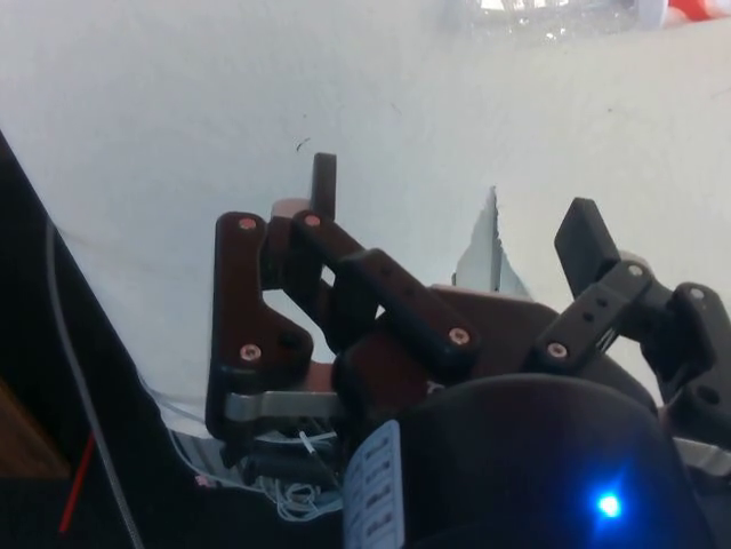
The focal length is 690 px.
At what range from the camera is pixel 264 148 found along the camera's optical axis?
536 millimetres

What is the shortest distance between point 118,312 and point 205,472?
0.323 m

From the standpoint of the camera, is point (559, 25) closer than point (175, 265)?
Yes

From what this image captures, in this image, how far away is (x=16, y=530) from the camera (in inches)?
38.70

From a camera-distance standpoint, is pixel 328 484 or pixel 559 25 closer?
pixel 559 25

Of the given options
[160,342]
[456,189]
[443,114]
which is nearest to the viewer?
[443,114]

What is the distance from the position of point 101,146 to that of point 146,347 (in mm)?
255

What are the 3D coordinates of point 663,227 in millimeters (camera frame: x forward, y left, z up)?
(578, -244, 49)

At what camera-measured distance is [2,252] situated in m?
0.862

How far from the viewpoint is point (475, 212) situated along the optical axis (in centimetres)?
57.4

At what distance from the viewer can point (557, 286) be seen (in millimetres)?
634

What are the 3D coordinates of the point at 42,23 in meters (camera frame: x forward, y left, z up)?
(0.468, 0.217, 0.176)

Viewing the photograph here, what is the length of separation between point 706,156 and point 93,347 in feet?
2.220

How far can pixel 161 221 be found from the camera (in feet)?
1.955

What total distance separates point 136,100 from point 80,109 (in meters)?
0.044

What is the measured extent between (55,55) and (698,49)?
0.436 meters

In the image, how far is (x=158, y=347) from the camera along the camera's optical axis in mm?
728

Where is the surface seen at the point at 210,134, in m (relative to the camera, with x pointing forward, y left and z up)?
(0.529, 0.119, 0.116)

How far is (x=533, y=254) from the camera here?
1.989 ft

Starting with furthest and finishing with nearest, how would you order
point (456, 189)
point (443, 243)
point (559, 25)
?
1. point (443, 243)
2. point (456, 189)
3. point (559, 25)

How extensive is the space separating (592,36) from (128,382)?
78.2 cm

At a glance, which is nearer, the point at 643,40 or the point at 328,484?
the point at 643,40

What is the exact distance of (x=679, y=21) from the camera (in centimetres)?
38.8
